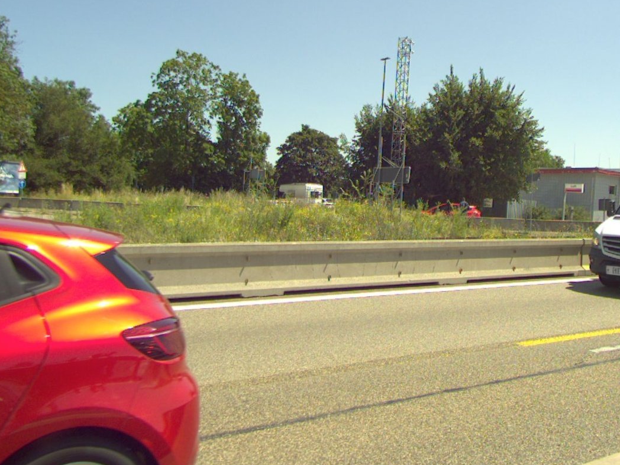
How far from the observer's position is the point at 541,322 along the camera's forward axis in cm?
754

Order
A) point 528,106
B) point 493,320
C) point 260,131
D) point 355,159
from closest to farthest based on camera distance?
point 493,320 < point 528,106 < point 355,159 < point 260,131

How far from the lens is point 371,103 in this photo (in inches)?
1556

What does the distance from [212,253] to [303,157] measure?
223 feet

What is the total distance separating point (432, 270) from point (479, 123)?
85.6 feet

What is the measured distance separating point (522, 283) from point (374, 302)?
12.8 ft

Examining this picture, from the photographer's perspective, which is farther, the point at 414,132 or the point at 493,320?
the point at 414,132

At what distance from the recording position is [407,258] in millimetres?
10698

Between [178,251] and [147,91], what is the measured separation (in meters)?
53.3

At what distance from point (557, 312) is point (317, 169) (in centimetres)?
6174

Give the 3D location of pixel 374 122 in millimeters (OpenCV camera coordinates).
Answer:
(4368, -7135, 38950)

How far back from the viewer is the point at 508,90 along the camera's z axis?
118ft

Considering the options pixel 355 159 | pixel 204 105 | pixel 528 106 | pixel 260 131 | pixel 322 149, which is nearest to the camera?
pixel 528 106

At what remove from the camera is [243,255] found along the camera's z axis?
2752 mm

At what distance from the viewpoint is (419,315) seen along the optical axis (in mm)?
7746

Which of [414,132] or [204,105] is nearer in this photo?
[414,132]

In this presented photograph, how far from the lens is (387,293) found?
929cm

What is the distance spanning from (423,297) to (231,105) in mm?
50700

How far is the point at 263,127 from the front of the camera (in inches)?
2306

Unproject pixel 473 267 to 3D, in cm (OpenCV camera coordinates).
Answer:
(324, 66, 1148)

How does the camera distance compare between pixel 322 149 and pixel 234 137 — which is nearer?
pixel 234 137

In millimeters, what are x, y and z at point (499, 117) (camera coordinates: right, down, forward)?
(11393, -6648, 34462)

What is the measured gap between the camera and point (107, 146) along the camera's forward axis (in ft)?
219
